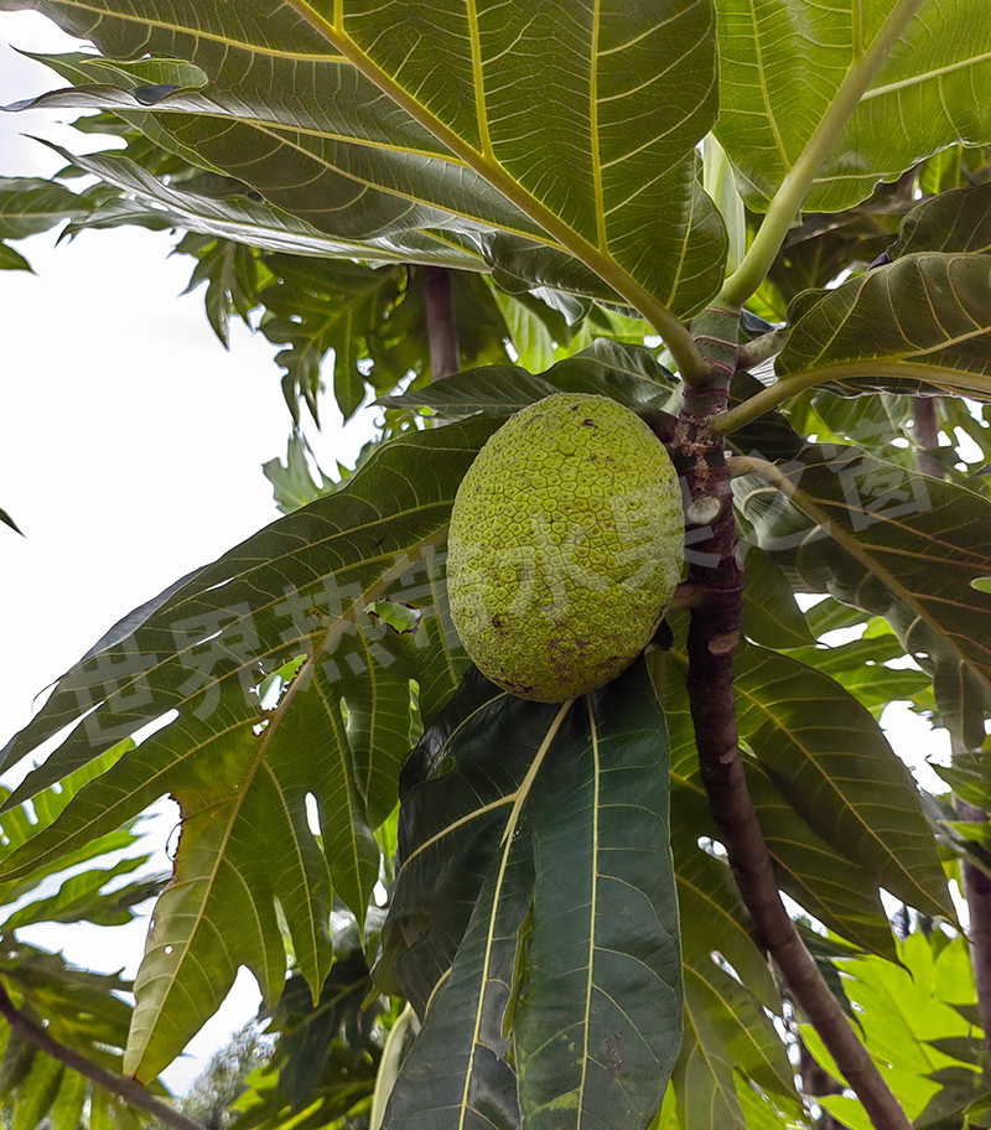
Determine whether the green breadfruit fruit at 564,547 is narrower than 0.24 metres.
yes
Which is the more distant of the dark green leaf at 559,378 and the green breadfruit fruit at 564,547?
the dark green leaf
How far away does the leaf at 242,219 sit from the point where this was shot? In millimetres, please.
about 973 millimetres
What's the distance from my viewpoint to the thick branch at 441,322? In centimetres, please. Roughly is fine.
about 138 centimetres
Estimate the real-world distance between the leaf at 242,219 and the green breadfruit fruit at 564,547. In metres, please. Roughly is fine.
about 0.37 metres
